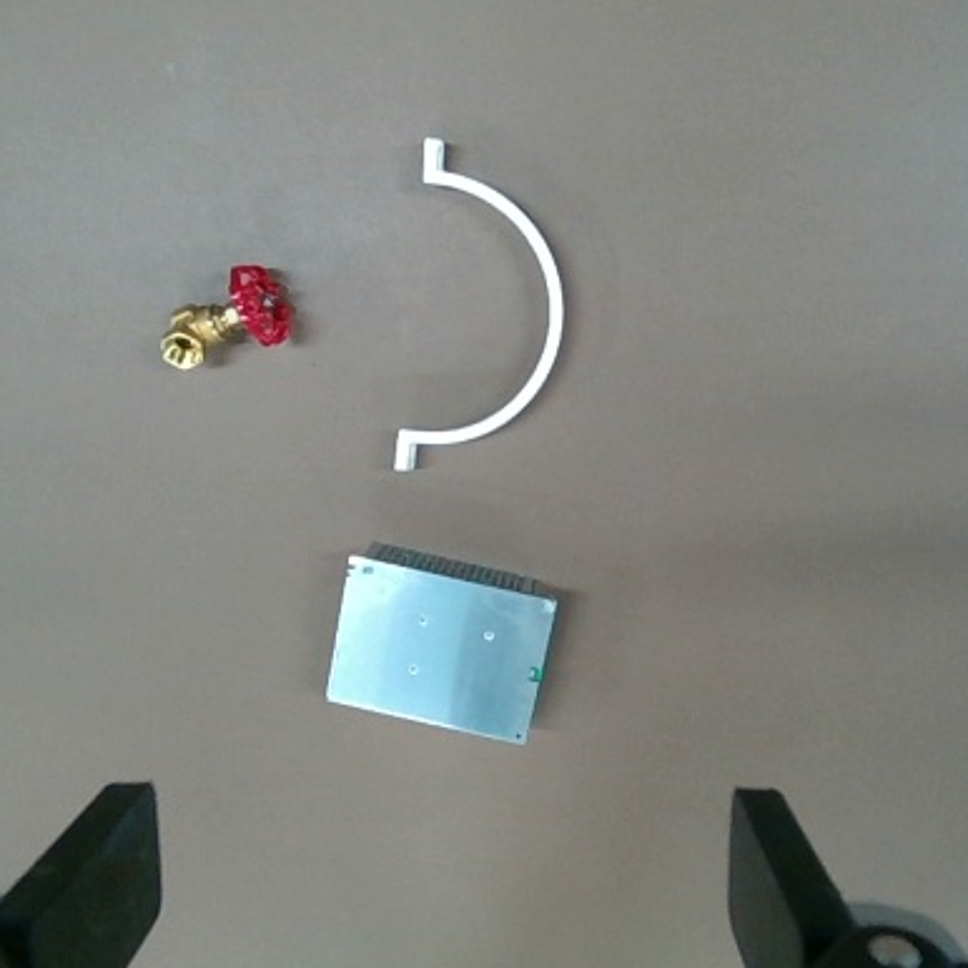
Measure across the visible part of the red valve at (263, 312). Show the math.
True size ~ 4.7 cm
Edges: (246, 267), (275, 342)
Apparent size = sqrt((275 - 246)**2 + (342 - 267)**2) = 80 px
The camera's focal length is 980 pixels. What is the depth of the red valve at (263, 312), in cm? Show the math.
Depth = focal length * true size / apparent size = 980 * 4.7 / 80 = 57.6 cm
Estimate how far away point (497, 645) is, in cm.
60.1
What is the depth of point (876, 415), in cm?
59.2
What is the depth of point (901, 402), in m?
0.589
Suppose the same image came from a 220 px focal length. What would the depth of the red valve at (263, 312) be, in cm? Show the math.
Depth = focal length * true size / apparent size = 220 * 4.7 / 80 = 12.9 cm
